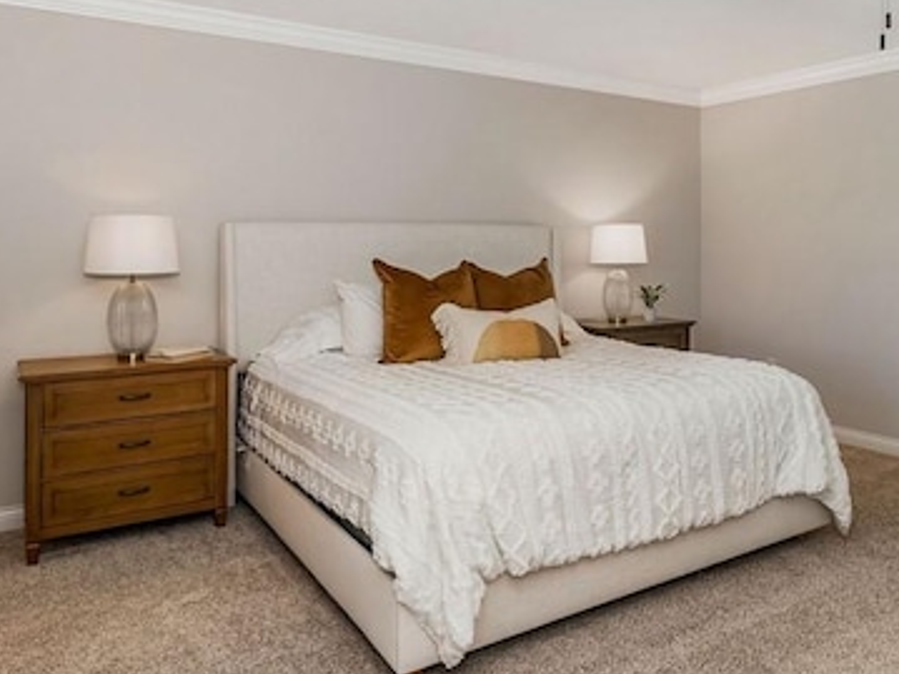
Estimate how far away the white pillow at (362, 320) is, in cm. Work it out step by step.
Endpoints: (358, 282), (362, 358)
Actual span ≈ 37.4 cm
Apparent span = √((362 - 358)² + (358 - 282)²) = 76 px
Focal length ≈ 810 px
Distance = focal length × actual span / apparent span = 810 × 37.4 / 76 = 398.6 cm
